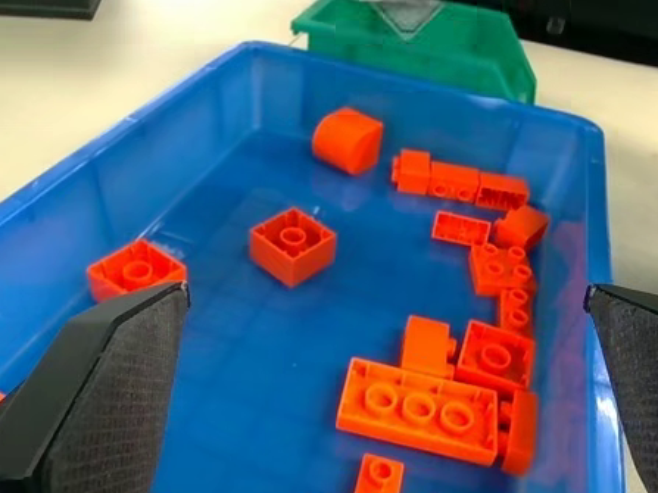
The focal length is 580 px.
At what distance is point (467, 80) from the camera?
1.163ft

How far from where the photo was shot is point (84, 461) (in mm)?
63

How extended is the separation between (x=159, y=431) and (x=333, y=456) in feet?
0.456

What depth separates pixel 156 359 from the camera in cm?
8.6

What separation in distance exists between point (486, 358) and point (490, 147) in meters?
0.165

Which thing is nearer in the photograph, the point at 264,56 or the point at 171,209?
the point at 171,209

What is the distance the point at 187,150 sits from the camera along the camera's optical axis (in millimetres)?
326

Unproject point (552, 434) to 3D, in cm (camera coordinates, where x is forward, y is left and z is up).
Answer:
(19.0, -7.4, -6.3)

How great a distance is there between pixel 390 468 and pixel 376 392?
3.3 cm

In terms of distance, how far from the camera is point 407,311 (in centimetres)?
27.5

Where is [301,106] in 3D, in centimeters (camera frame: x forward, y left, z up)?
(38.4, 1.8, 9.2)

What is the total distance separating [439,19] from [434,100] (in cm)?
12.4

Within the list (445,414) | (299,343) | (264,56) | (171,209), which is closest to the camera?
(445,414)

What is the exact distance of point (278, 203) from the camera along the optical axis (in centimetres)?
33.4

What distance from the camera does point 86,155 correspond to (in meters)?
0.249

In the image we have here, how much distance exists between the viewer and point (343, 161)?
35.4 cm

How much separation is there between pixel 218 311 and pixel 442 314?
105 mm

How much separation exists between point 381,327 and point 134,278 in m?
0.110

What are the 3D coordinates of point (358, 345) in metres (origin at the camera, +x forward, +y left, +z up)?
(0.256, -0.013, -0.044)

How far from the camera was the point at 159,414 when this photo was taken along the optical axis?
0.282ft

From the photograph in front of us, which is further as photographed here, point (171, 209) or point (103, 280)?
point (171, 209)

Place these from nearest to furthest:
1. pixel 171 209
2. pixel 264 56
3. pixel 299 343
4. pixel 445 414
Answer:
pixel 445 414 < pixel 299 343 < pixel 171 209 < pixel 264 56
